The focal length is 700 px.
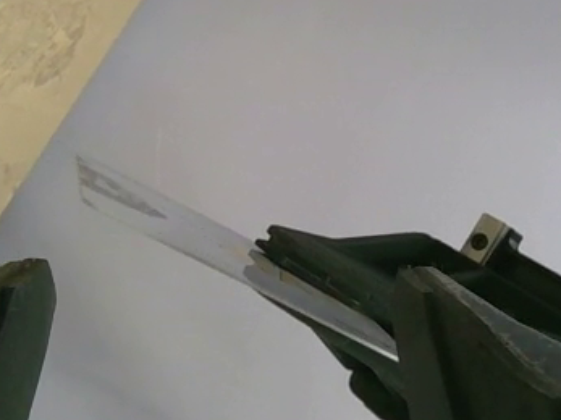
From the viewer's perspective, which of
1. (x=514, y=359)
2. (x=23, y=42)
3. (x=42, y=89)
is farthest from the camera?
(x=42, y=89)

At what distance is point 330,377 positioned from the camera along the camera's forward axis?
732 millimetres

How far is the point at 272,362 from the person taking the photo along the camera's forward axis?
0.734 meters

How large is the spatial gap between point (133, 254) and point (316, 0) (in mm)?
330

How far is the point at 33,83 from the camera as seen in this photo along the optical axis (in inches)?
22.58

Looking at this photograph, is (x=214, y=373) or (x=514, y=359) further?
(x=214, y=373)

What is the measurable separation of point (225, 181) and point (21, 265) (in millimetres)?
598

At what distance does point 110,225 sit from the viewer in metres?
0.737

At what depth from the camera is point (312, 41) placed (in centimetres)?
72.7

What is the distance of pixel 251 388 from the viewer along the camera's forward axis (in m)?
0.735

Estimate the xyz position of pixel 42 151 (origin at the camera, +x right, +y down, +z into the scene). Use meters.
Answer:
(-0.253, -0.063, 0.730)

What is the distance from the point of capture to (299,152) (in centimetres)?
72.8

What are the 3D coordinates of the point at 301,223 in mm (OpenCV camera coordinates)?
(21, 13, 728)

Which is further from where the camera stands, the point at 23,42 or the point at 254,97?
the point at 254,97

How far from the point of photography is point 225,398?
736 millimetres

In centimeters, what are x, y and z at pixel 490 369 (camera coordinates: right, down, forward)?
(2.7, 2.1, 9.3)

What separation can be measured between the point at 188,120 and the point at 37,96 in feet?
0.572

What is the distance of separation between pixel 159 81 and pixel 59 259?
21.7 centimetres

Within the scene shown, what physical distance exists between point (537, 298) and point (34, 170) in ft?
2.036

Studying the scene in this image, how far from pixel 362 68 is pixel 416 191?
139 mm

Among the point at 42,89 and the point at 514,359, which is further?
the point at 42,89

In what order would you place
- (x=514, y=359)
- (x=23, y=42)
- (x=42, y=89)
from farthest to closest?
(x=42, y=89)
(x=23, y=42)
(x=514, y=359)

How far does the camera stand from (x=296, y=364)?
73.3cm
